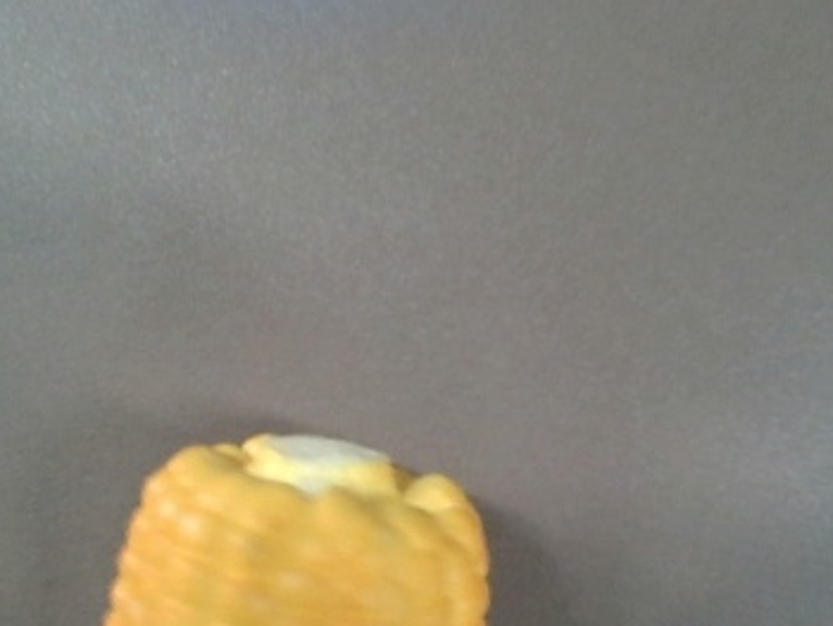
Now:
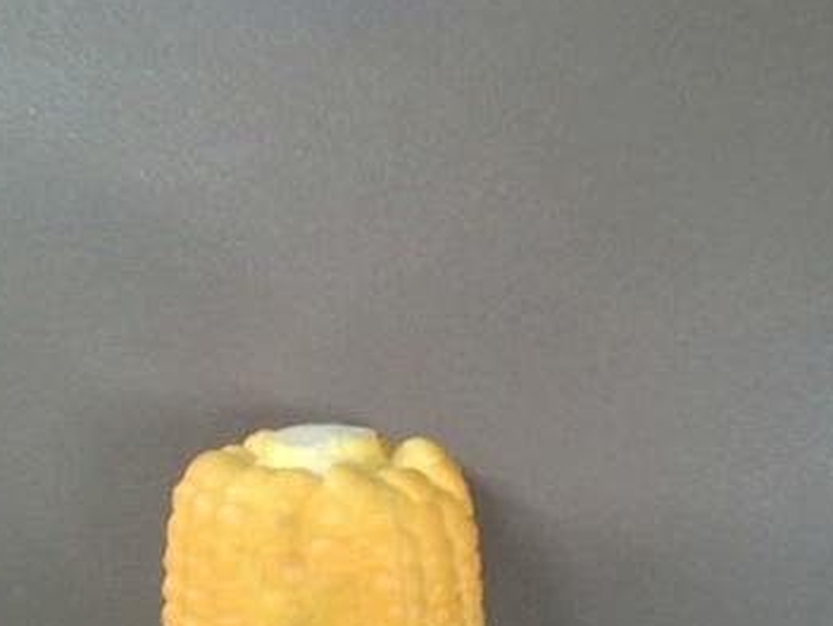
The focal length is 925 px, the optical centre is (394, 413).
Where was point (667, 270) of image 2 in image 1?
[696, 224]
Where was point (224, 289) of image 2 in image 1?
[175, 250]
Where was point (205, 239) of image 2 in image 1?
[152, 191]
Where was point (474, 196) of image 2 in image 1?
[468, 138]
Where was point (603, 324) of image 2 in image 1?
[620, 289]
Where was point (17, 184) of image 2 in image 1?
out of view
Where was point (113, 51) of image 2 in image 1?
out of view
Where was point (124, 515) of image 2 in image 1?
[61, 516]
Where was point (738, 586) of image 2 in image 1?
[780, 596]
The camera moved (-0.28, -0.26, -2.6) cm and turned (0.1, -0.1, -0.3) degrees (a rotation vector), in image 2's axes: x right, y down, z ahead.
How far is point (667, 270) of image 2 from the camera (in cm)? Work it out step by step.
Same point in image 1: (696, 224)
Lens distortion: small
With the camera's turn undone = (696, 224) rotated by (-0.1, 0.1, 0.3) degrees = (699, 227)
Disparity in y = 227 − 270 = -43 px
Pixels from centre = 227 − 413 = -186 px
Depth = (focal length × move down − pixels from centre × move ahead) / disparity = (925 × (-0.26) − (-186) × (-2.6)) / (-43) = (-240.5 − 483.6) / (-43) = -724.1 / (-43) = 16.8 cm
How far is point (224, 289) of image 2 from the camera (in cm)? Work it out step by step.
Same point in image 1: (175, 250)
Lens distortion: small
With the camera's turn undone = (175, 250) rotated by (-0.1, 0.1, 0.3) degrees = (178, 251)
Disparity in x = 178 − 224 = -46 px
Pixels from centre = 178 − 394 = -216 px
Depth = (focal length × move right − pixels from centre × move ahead) / disparity = (925 × (-0.28) − (-216) × (-2.6)) / (-46) = (-259 − 561.6) / (-46) = -820.6 / (-46) = 17.8 cm
